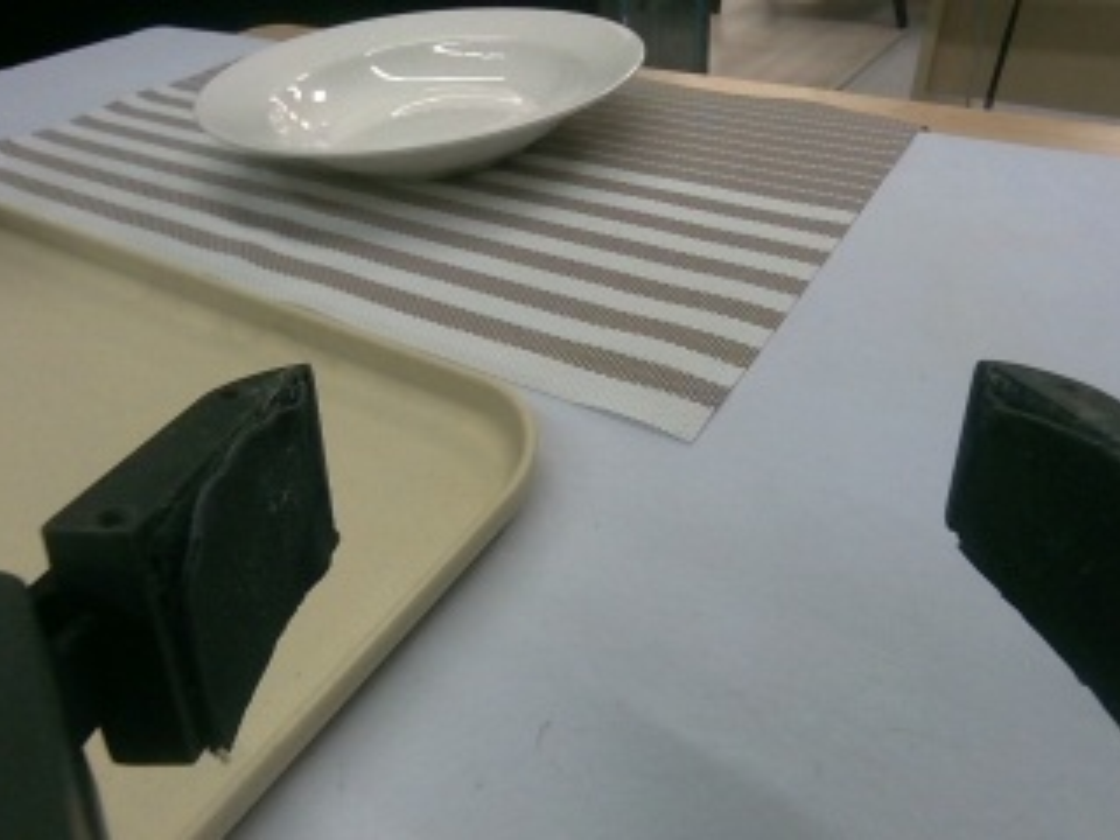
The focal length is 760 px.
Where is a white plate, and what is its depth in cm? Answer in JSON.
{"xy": [404, 96], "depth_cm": 41.8}
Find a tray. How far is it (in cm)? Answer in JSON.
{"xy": [40, 341], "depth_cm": 26.2}
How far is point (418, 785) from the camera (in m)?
0.143
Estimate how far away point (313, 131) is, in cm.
38.2
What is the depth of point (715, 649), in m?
0.160
